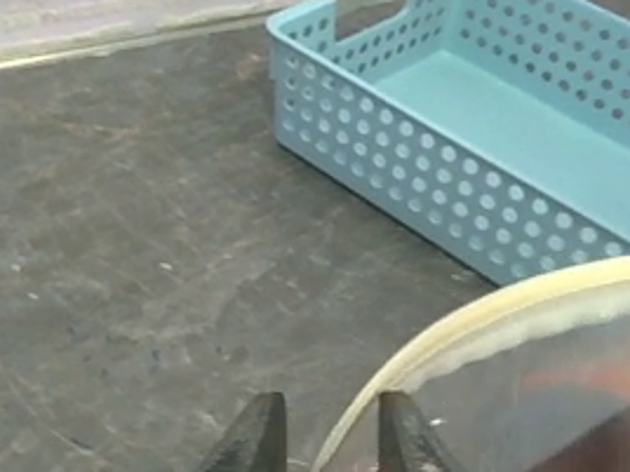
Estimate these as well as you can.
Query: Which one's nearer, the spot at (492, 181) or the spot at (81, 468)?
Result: spot at (81, 468)
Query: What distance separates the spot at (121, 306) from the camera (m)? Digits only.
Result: 0.486
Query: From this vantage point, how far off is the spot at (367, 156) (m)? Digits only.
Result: 0.548
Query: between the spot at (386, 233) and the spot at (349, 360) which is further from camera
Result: spot at (386, 233)
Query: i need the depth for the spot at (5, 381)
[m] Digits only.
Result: 0.441
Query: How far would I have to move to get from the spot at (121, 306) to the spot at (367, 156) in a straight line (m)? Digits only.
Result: 0.170
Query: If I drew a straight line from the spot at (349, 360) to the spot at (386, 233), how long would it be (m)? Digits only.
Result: 0.106
